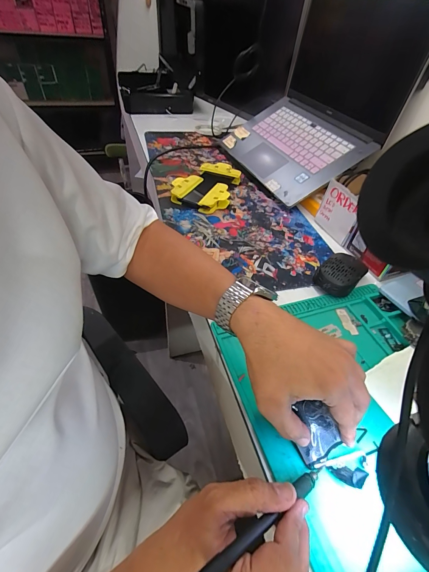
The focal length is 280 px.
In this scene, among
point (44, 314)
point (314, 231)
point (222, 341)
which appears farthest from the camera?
point (314, 231)

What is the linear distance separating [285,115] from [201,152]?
0.236 meters

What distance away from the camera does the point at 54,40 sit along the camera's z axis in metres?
1.864

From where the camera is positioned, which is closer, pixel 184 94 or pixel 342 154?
pixel 342 154

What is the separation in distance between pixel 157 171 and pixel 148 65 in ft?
2.731

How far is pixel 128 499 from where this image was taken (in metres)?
0.361

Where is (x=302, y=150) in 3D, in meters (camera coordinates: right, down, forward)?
(0.204, -0.315, 0.662)

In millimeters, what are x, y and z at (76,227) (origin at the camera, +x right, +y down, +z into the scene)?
(-135, -58, 280)

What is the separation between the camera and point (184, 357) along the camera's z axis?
1.188m

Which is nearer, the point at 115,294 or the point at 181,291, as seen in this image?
the point at 181,291

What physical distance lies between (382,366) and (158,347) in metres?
0.964

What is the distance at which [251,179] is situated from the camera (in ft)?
2.273

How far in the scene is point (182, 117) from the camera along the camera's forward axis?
974 millimetres

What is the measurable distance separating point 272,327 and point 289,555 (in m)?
0.164

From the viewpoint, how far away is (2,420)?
0.214 meters

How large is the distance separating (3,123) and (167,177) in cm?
48.9

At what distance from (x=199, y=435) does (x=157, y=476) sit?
68.8 centimetres

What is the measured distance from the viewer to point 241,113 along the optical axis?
1005 mm

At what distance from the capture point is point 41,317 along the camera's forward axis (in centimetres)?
23.4

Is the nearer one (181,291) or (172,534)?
(172,534)

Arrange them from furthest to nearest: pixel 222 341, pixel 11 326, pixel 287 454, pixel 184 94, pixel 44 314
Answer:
pixel 184 94, pixel 222 341, pixel 287 454, pixel 44 314, pixel 11 326

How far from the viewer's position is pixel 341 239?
1.798 ft

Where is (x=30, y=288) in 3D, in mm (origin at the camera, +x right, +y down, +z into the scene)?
(-145, 2, 225)
